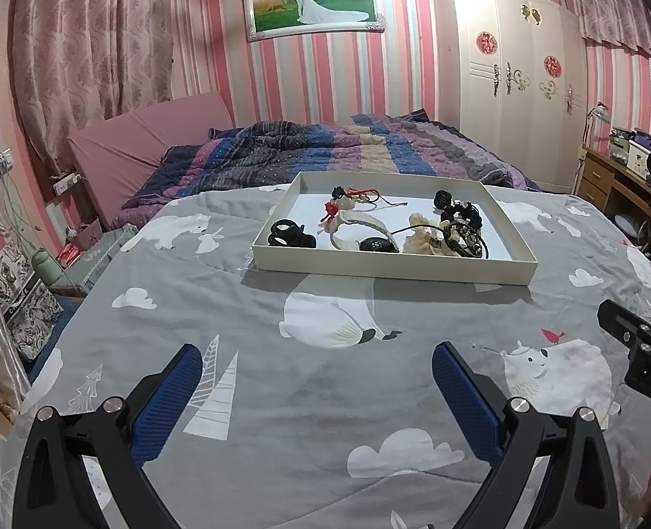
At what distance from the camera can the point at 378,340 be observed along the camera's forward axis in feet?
0.776

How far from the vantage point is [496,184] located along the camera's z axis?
1.057 metres

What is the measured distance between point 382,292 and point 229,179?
117.5 cm

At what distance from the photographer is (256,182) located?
3.922 ft

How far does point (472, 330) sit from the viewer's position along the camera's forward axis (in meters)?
0.234

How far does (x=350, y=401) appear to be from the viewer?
0.630 feet

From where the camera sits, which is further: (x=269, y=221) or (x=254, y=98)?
(x=254, y=98)

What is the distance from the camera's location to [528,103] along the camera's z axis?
1.741 meters

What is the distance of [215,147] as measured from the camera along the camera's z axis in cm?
150.8

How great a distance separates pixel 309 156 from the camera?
1434mm

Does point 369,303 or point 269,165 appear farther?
point 269,165

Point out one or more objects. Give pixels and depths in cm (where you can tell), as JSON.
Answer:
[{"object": "shallow white tray", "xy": [388, 265], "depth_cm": 28.7}, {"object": "cream scrunchie", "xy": [422, 239], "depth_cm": 31.5}, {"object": "flask", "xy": [44, 264]}, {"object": "white headband", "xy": [363, 227]}, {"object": "bedspread", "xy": [315, 433], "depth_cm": 17.3}]

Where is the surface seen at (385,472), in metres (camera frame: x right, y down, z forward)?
(0.041, 0.136, 0.145)

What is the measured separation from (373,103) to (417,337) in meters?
2.863

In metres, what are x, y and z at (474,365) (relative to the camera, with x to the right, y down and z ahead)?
(0.127, 0.085, 0.204)

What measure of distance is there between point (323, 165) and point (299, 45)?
6.241ft

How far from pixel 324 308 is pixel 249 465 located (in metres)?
0.161

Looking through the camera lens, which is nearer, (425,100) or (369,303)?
(369,303)
